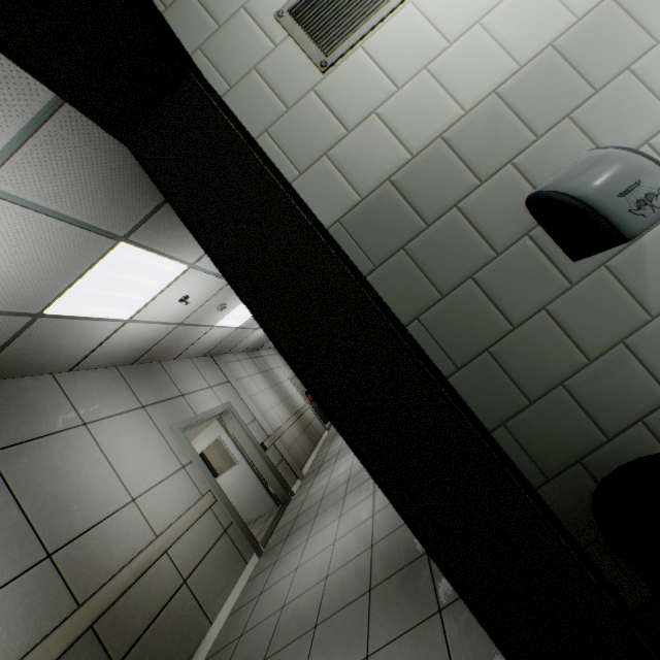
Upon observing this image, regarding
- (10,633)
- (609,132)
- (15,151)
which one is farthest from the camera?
(10,633)

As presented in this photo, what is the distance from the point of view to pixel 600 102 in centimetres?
119

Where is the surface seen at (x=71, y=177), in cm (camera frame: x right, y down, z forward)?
(-158, -93, 202)

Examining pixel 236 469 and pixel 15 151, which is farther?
pixel 236 469

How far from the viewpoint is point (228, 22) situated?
1421 millimetres

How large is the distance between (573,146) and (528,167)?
6.6 inches

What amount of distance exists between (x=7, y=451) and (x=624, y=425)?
4.30 m

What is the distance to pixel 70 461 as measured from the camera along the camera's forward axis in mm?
3283

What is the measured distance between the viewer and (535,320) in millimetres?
1212

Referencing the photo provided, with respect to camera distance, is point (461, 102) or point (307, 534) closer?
point (461, 102)

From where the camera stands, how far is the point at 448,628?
168cm

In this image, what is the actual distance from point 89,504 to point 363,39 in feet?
13.7

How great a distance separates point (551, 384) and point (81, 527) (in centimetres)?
387

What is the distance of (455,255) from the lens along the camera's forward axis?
1.26 meters

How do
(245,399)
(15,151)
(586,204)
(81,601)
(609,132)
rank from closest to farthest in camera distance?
1. (586,204)
2. (609,132)
3. (15,151)
4. (81,601)
5. (245,399)

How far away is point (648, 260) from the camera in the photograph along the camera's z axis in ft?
3.81

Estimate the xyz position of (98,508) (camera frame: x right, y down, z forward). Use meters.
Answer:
(-2.25, 1.74, 3.21)

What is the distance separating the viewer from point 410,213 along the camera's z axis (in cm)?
129

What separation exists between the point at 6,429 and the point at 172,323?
2065mm

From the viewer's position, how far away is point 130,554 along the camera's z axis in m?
3.18

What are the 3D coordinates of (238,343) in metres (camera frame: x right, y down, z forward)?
(-2.18, 0.33, 7.87)

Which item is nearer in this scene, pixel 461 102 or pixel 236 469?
pixel 461 102

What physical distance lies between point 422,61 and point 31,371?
171 inches
